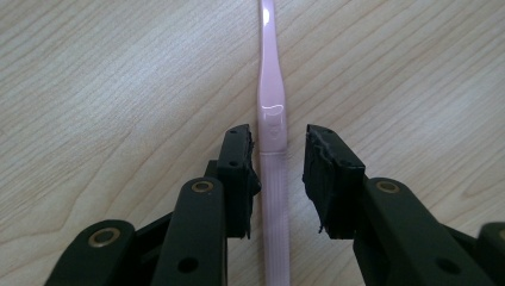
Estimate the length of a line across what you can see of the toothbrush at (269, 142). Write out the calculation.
Real span ≈ 1.3 cm
Opposite edges: (259, 143), (286, 142)
Span in pixels = √((286 - 259)² + (143 - 142)²) = 27 px
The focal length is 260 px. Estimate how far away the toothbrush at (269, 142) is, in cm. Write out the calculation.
Distance = focal length · real span / span in pixels = 260 · 1.3 / 27 = 12.5 cm
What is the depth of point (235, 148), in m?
0.084
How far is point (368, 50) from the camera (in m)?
0.118
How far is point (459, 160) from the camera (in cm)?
13.3
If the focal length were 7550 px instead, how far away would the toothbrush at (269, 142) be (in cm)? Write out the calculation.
Distance = focal length · real span / span in pixels = 7550 · 1.3 / 27 = 363.5 cm
